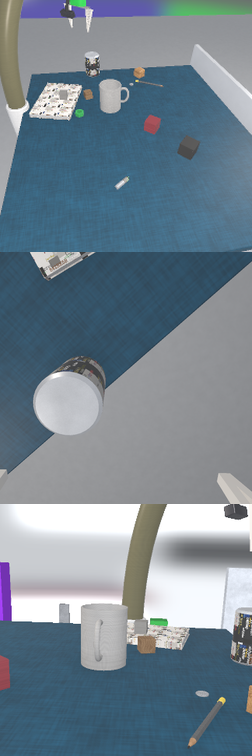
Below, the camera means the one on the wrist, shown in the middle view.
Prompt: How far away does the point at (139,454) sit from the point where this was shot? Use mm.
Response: Depth: 1450 millimeters.

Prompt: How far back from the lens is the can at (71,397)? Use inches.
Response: 7.7 inches from the camera.

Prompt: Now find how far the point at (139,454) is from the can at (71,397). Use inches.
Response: About 54.2 inches, straight-line.

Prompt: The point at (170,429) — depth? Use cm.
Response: Its depth is about 141.0 centimeters.

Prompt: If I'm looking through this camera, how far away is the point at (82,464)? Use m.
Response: I'd say 1.442 meters.

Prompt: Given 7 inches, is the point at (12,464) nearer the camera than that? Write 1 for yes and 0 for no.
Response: 0

